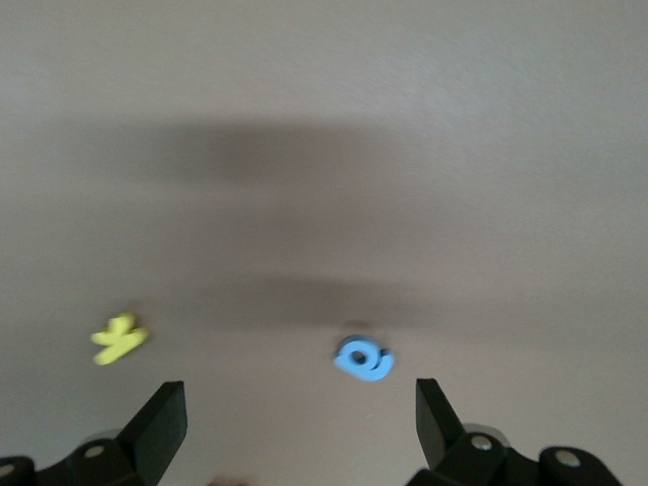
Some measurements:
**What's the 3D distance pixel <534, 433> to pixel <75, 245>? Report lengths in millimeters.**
318mm

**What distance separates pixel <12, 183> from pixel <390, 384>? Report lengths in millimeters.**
260mm

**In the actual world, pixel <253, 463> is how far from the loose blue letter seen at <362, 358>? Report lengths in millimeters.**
118mm

